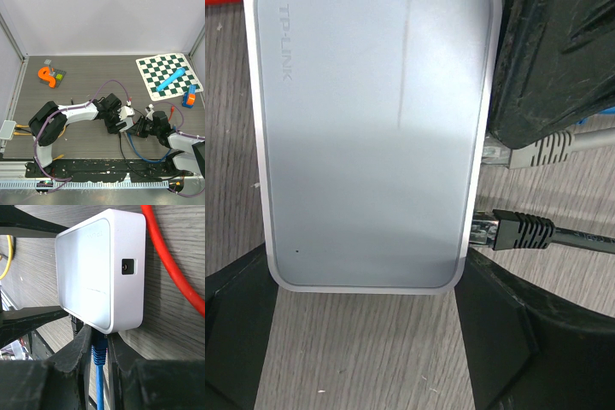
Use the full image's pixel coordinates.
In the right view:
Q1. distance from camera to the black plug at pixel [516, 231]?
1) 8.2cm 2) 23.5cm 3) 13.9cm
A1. 3) 13.9cm

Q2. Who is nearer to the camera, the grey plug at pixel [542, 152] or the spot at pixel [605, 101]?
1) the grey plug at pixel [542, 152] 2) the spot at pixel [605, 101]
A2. 2) the spot at pixel [605, 101]

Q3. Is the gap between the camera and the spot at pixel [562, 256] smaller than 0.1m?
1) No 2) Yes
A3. 1) No

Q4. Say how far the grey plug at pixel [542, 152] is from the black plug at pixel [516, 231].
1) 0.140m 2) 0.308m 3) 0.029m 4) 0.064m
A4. 3) 0.029m

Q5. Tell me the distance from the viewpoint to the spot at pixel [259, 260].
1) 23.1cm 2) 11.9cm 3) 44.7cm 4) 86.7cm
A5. 2) 11.9cm

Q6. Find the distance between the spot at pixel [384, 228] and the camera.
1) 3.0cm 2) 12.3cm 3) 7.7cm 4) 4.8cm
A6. 2) 12.3cm

